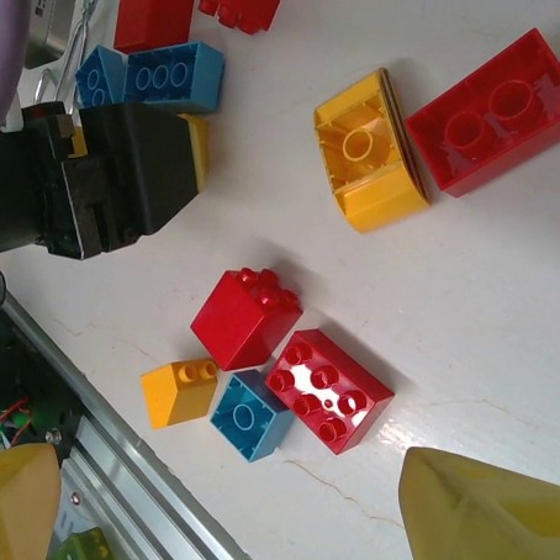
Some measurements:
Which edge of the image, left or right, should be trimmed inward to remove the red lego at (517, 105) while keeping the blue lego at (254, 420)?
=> Right
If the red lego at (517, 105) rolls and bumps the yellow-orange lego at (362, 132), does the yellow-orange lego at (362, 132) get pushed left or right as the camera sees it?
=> Left
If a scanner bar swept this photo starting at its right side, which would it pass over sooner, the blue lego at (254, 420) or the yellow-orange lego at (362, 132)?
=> The yellow-orange lego
